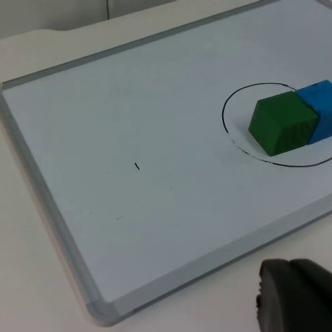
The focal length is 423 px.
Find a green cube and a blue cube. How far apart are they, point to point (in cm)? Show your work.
Green cube: pixel (281, 124), depth ≈ 47.7 cm
Blue cube: pixel (323, 111), depth ≈ 48.6 cm
Difference in the image plane ≈ 5.2 cm
Depth difference = 48.6 - 47.7 = 0.9 cm
Distance = √(difference in the image plane² + depth difference²) = √(5.2² + 0.9²) = 5.3 cm
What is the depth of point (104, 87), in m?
0.610
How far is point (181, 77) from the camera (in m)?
0.618
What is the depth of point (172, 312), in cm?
39.4
